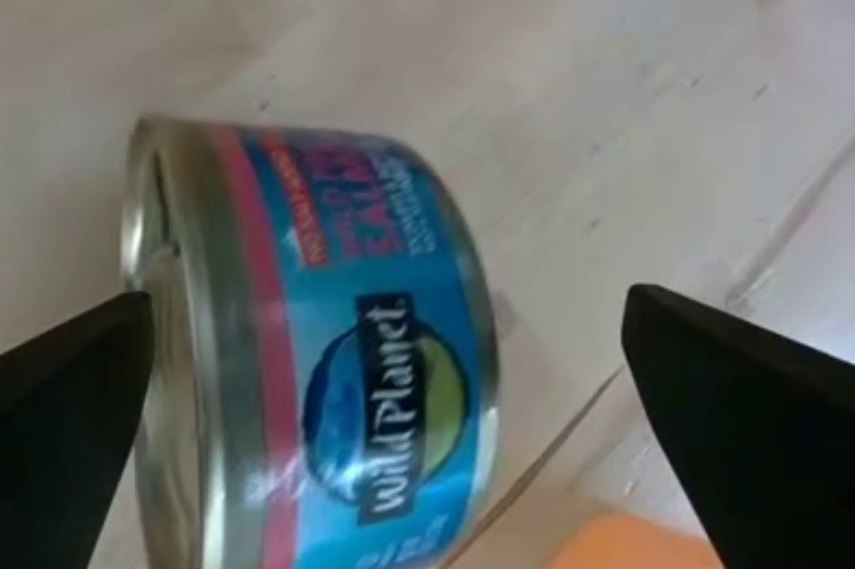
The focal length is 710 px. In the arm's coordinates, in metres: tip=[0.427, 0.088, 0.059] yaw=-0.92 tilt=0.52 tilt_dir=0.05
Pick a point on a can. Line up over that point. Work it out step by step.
Can: at (302, 344)
Where the gripper would land: (407, 325)
Offset right in the image ~ -0.021 m
Offset up in the image ~ 0.000 m
Image right, in the arm's axes = (cos(yaw), sin(yaw)) = (cos(-0.92), sin(-0.92)) = (0.606, -0.796)
Image up, in the arm's axes = (-sin(yaw), cos(yaw)) = (0.796, 0.606)
Move = offset right * image right + offset up * image up = -0.021 * (0.606, -0.796) + 0.000 * (0.796, 0.606) = (-0.013, 0.017) m
Target = tip + move = (0.427, 0.088) + (-0.013, 0.017) = (0.414, 0.105) m
Distance to move = sqrt((-0.013)**2 + 0.017**2) = 0.021 m
Lined up before the move (within 0.02 m)? 0.021 >= 0.02, so no
